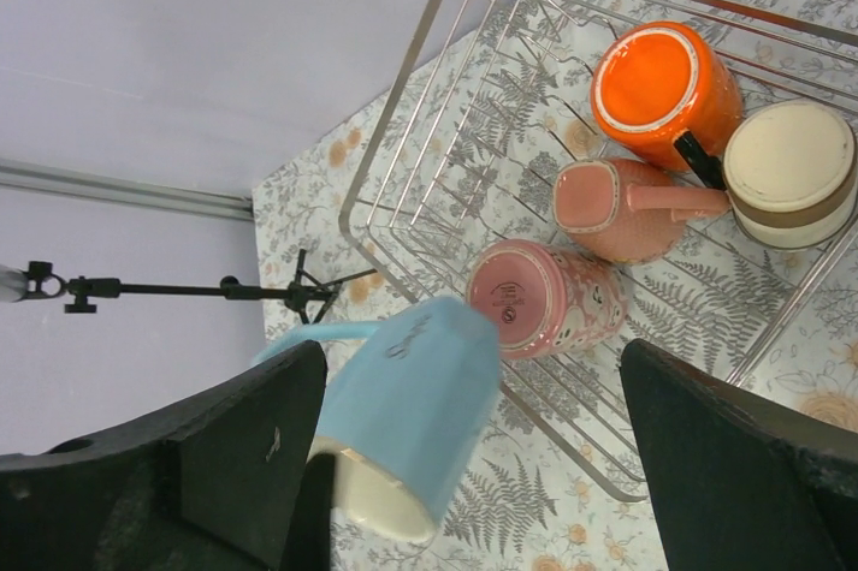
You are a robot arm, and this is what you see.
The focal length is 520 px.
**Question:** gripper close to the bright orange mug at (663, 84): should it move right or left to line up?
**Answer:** Right

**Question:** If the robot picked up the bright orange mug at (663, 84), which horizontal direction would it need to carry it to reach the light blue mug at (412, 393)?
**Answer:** Left

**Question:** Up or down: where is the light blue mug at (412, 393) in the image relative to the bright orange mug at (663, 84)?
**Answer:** Down

